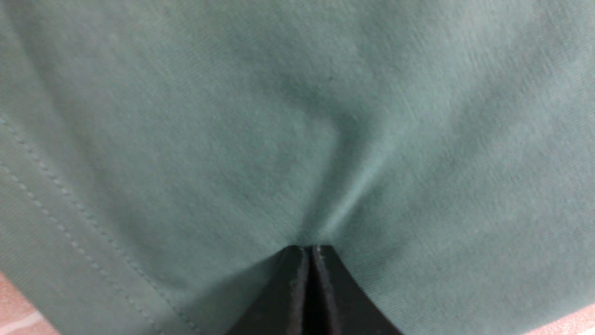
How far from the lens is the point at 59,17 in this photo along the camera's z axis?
94 mm

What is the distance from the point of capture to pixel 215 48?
0.097 meters

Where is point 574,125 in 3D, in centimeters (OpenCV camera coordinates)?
(6.9, -1.2, 10.6)

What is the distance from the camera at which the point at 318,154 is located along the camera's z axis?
104 millimetres

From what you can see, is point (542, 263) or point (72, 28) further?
point (542, 263)

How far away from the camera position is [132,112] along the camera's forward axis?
10.0 cm

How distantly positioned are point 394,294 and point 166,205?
65mm

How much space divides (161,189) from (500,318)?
0.327 ft

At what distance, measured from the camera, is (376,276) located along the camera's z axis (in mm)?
113

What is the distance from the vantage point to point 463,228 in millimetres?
111

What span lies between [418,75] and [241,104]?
4.3 cm

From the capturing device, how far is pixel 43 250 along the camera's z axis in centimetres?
10.7

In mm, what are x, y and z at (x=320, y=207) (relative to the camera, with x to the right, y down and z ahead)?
(5, 9, 108)

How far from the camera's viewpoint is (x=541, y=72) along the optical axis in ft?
0.331

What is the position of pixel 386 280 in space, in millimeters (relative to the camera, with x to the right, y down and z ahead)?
(23, 29, 113)

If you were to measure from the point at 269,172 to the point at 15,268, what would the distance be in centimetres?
6.9

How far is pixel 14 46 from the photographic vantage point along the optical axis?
96 millimetres

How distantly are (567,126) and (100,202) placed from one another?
120 mm
